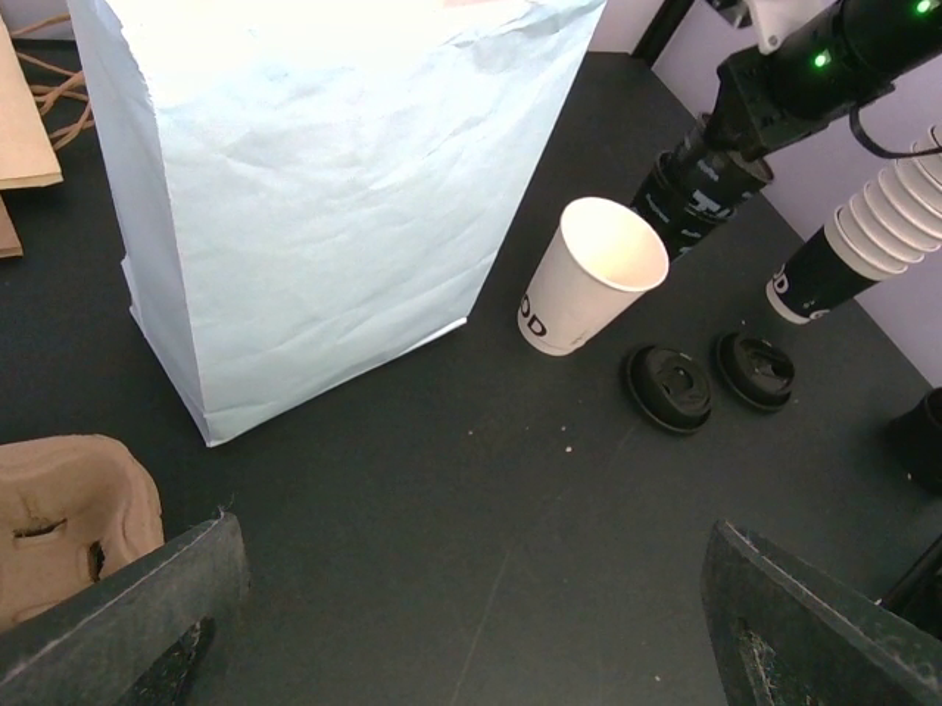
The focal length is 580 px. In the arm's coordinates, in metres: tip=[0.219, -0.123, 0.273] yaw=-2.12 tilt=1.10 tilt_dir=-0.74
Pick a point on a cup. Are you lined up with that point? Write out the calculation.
Cup: at (607, 258)
Spot straight below the gripper: (301, 695)
Gap right in the picture ≈ 0.176 m
Gap up in the picture ≈ 0.303 m
Picture right, in the arm's axes = (cos(yaw), sin(yaw)) = (cos(-2.12), sin(-2.12)) = (-0.522, -0.853)
Picture up, in the arm's axes = (-sin(yaw), cos(yaw)) = (0.853, -0.522)
Move = gap right × picture right + gap up × picture up = 0.176 × (-0.522, -0.853) + 0.303 × (0.853, -0.522) = (0.167, -0.308) m
Target = tip + move = (0.219, -0.123) + (0.167, -0.308) = (0.386, -0.431) m
Distance to move = √(0.167² + (-0.308)²) = 0.350 m
Lined up (within 0.02 m)? 0.350 ≥ 0.02, so no
